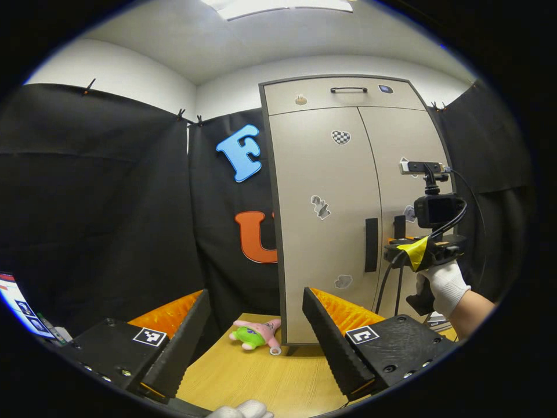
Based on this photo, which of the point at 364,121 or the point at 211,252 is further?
the point at 211,252

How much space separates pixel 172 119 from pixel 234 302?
48.60 inches

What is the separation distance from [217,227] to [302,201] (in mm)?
624

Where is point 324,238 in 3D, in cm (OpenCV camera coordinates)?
(10.9, 7.7, 42.2)

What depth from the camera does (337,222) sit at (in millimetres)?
416

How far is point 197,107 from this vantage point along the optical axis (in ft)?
4.61

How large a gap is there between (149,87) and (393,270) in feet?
6.16

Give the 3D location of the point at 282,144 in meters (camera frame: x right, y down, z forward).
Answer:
(0.012, -0.182, 0.435)

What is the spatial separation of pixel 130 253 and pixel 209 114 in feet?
4.70

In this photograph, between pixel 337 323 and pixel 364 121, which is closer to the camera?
pixel 337 323

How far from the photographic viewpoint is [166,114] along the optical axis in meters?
0.77

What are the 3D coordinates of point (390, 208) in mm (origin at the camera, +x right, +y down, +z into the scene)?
(269, -2, 389)

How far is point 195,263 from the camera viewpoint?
83.2cm

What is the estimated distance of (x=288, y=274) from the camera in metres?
0.45

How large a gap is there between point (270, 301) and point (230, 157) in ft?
2.98

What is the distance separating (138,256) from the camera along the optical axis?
1.877ft

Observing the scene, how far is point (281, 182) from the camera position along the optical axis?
0.44 metres

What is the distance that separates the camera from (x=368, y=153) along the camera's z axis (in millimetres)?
397

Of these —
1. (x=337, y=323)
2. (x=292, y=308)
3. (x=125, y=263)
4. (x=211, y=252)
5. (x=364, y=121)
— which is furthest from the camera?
(x=211, y=252)

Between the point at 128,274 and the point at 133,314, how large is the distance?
0.710 feet

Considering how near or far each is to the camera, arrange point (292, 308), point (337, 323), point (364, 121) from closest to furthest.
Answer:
point (337, 323)
point (364, 121)
point (292, 308)

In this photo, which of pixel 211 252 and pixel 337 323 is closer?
pixel 337 323

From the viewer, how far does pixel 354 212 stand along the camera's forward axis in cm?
40.8
